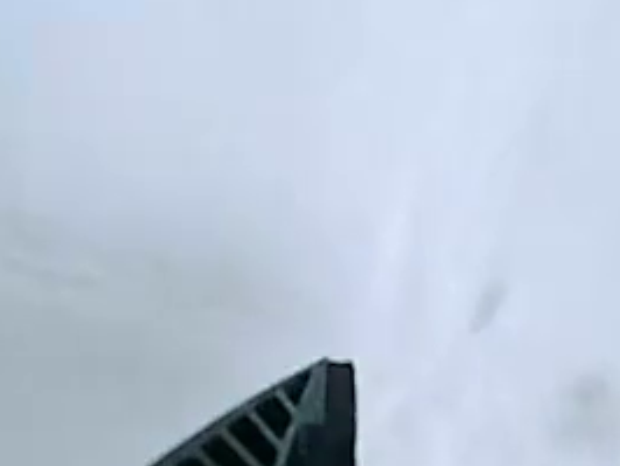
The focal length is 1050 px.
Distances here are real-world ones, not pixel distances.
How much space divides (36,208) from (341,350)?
0.294 ft

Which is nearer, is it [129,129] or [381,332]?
[381,332]

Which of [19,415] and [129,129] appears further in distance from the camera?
[129,129]

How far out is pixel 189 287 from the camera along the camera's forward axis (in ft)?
0.860

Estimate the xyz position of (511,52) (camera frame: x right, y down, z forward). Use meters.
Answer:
(0.055, -0.049, 0.282)

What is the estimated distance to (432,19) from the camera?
11.41 inches

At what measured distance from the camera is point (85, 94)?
0.963 ft

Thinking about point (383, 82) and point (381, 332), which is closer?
point (381, 332)

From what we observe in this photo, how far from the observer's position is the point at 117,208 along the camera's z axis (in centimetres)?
27.6

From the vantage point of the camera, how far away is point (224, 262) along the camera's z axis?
0.264 metres

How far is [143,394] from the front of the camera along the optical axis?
25.1 cm

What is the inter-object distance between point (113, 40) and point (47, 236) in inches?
2.42

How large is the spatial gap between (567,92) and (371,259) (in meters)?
0.070

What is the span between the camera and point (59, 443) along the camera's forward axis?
0.249 m

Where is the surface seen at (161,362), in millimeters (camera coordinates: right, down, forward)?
(-35, 31, 254)

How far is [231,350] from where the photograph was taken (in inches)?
9.97

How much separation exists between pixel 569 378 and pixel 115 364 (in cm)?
10.7

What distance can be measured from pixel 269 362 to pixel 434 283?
0.044 m

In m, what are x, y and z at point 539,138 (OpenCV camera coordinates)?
(0.059, -0.024, 0.268)

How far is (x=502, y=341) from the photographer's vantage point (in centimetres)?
24.4
